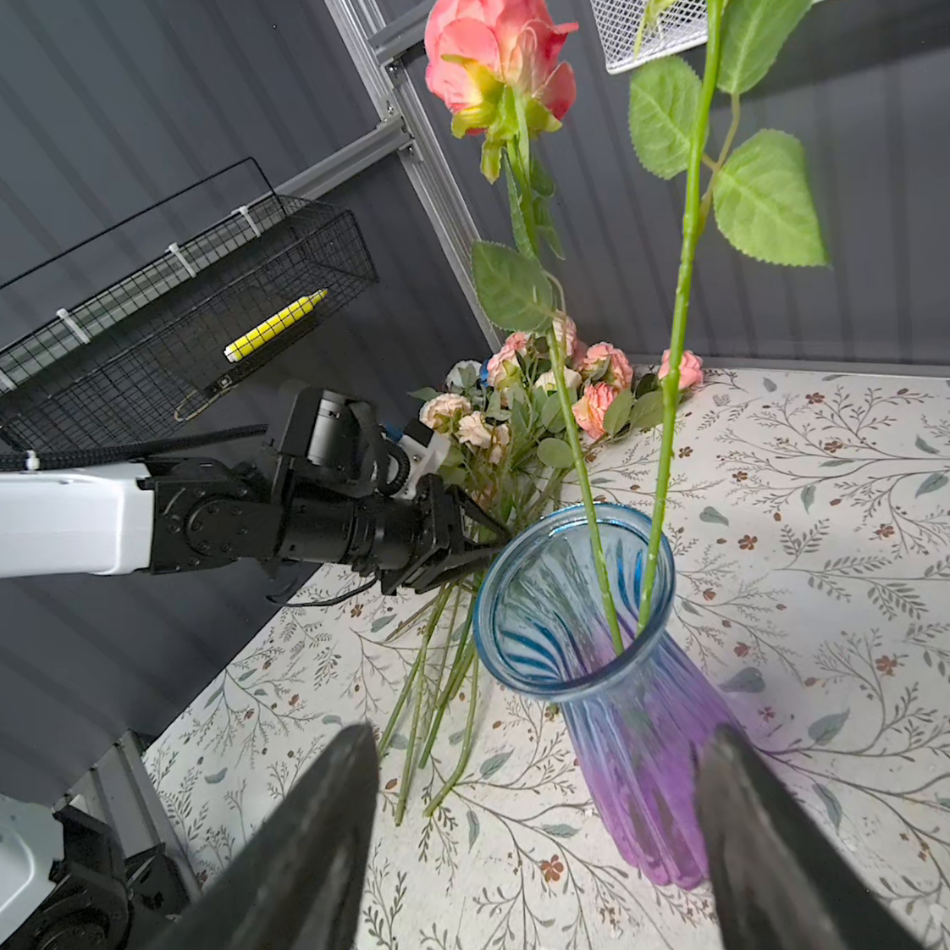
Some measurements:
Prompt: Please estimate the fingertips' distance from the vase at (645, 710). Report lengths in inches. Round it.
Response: 8 in

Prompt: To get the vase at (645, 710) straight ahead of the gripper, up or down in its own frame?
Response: down

